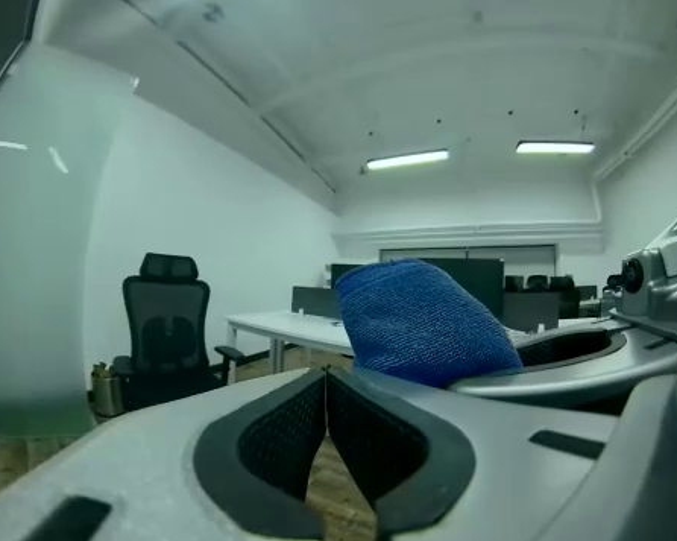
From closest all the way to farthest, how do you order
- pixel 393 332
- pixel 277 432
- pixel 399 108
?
pixel 277 432
pixel 393 332
pixel 399 108

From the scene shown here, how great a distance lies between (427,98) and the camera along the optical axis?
2.495 metres

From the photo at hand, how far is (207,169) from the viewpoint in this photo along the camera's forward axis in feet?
6.698

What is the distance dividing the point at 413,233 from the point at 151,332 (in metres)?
4.098

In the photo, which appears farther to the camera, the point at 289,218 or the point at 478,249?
the point at 478,249

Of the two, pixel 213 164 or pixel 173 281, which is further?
pixel 213 164

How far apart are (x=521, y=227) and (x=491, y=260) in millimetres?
3129

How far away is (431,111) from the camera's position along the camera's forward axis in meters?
2.730

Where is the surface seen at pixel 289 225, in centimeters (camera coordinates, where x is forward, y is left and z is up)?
(336.2, 74.0, 67.5)

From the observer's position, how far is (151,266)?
1.078m

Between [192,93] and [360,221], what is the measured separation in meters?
3.689

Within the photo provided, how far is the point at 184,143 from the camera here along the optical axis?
1.770 meters

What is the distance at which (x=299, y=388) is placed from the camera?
0.294ft

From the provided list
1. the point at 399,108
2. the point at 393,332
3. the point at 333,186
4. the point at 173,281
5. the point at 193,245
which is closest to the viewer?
the point at 393,332

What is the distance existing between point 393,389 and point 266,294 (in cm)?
293.4

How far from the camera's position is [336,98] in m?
2.638

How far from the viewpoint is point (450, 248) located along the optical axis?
409.4cm

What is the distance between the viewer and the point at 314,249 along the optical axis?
4025 mm

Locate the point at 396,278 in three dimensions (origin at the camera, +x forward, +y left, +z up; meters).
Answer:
(0.124, -0.032, -0.005)

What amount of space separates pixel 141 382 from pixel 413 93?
387.2 centimetres

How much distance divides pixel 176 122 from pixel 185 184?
2.165ft

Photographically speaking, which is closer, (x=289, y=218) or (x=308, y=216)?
(x=289, y=218)

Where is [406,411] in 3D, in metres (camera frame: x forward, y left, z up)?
(0.067, -0.022, -0.045)
